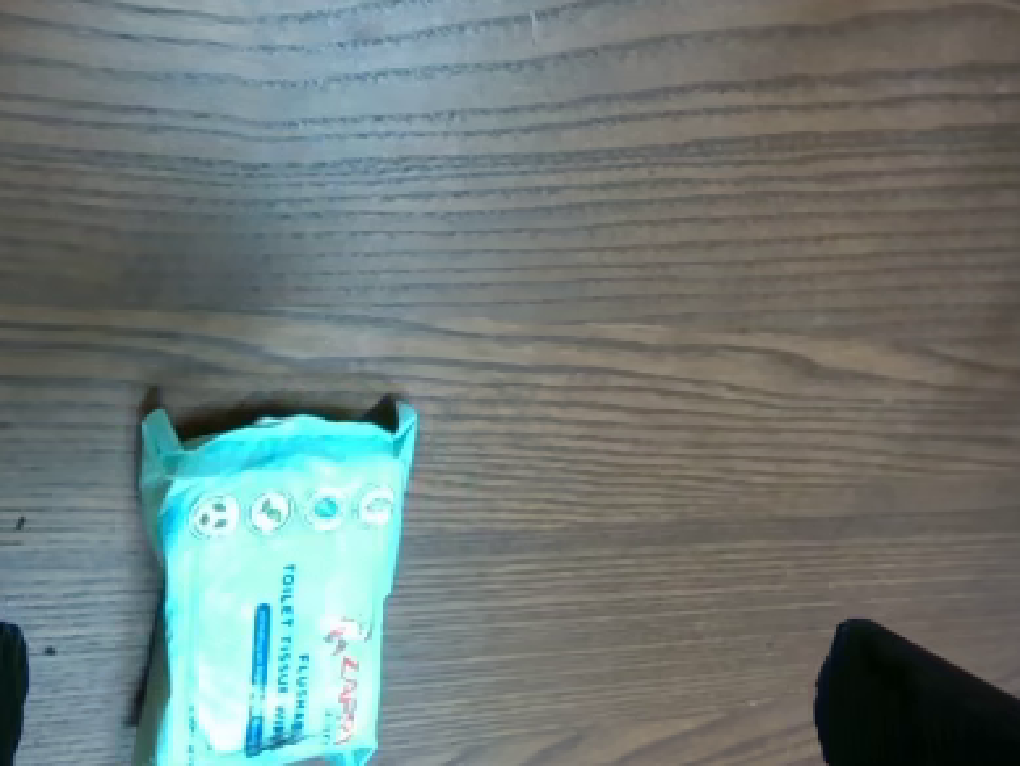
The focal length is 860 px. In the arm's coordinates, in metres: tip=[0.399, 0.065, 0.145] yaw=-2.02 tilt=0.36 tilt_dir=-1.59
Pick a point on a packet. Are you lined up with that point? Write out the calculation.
Packet: pixel (268, 602)
Going straight down, the gripper lands at: (228, 312)
Error right in the image: about 0.004 m
Error up in the image: about -0.078 m
Image right, in the arm's axes = (cos(yaw), sin(yaw)) = (cos(-2.02), sin(-2.02)) = (-0.434, -0.901)
Image up, in the arm's axes = (-sin(yaw), cos(yaw)) = (0.901, -0.434)
Move = error right * image right + error up * image up = 0.004 * (-0.434, -0.901) + (-0.078) * (0.901, -0.434) = (-0.072, 0.030) m
Goal = tip + move = (0.399, 0.065) + (-0.072, 0.030) = (0.327, 0.095) m
Length of the move = sqrt((-0.072)^2 + 0.030^2) = 0.078 m
Lined up (within 0.02 m)? 0.078 >= 0.02, so no
